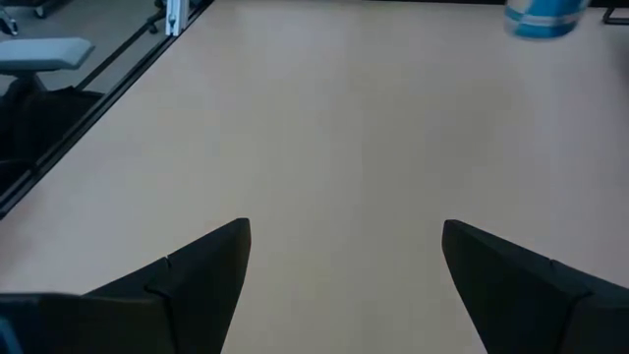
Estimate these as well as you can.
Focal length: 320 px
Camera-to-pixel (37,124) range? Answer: Approximately 12.6 in.
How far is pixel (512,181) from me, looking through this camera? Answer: Approximately 9.2 in.
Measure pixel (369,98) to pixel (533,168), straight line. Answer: Approximately 5.9 in.
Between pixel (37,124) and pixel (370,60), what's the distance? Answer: Approximately 13.8 in.
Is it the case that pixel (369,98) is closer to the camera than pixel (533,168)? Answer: No.
